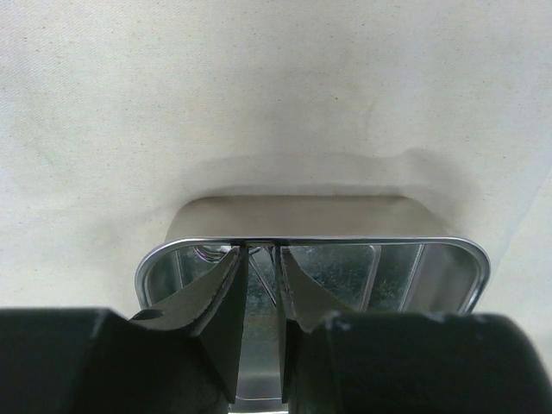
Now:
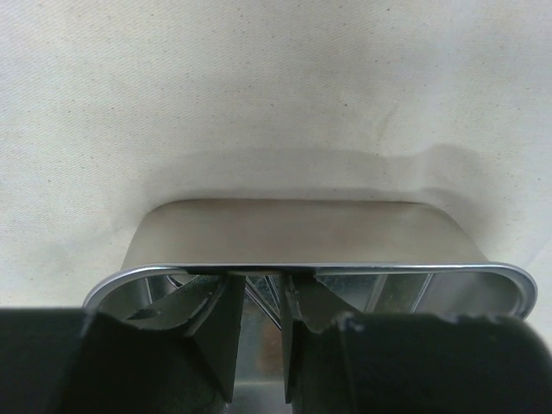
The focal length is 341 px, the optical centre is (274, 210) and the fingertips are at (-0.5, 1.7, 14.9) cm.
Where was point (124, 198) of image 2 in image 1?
[165, 178]
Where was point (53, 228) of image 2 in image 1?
[108, 203]
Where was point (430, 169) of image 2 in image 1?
[411, 153]
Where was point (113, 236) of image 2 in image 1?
[153, 214]
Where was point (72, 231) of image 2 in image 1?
[123, 206]
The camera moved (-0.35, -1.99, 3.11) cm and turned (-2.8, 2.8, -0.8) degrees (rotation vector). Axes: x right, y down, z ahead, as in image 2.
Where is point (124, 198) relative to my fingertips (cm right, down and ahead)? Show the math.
Same point in image 1: (165, 178)
Lens distortion: small
Corrected for the turn = (165, 178) rotated by (2.8, -2.8, 0.8) degrees = (146, 159)
Shift in y = 159 − 198 = -39 px
Pixels from centre = 159 − 210 = -51 px
Depth = (focal length × move down − pixels from centre × move ahead) / shift = (341 × (-1.99) − (-51) × 3.11) / (-39) = (-678.59 − (-158.61)) / (-39) = -519.98 / (-39) = 13.3 cm
Right of the camera = (x − centre x) × depth / focal length = (124 − 274) × 13.3 / 341 = -5.9 cm
Down from the camera = (y − centre y) × depth / focal length = (198 − 210) × 13.3 / 341 = -0.5 cm
Offset = (right, down, depth) − fingertips = (-5.9, -0.5, 13.3) − (-0.5, 1.7, 14.9) = (-5.4, -2.2, -1.6) cm
Between the fingers? no
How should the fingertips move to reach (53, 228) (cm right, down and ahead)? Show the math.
Same point in image 1: (108, 203)
Lens distortion: small
Corrected for the turn = (108, 203) rotated by (2.8, -2.8, 0.8) degrees = (87, 183)
Shift in y = 183 − 228 = -45 px
Pixels from centre = 183 − 210 = -27 px
Depth = (focal length × move down − pixels from centre × move ahead) / shift = (341 × (-1.99) − (-27) × 3.11) / (-45) = (-678.59 − (-83.97)) / (-45) = -594.62 / (-45) = 13.2 cm
Right of the camera = (x − centre x) × depth / focal length = (53 − 274) × 13.2 / 341 = -8.6 cm
Down from the camera = (y − centre y) × depth / focal length = (228 − 210) × 13.2 / 341 = 0.7 cm
Offset = (right, down, depth) − fingertips = (-8.6, 0.7, 13.2) − (-0.5, 1.7, 14.9) = (-8.1, -1.0, -1.7) cm
Between the fingers? no
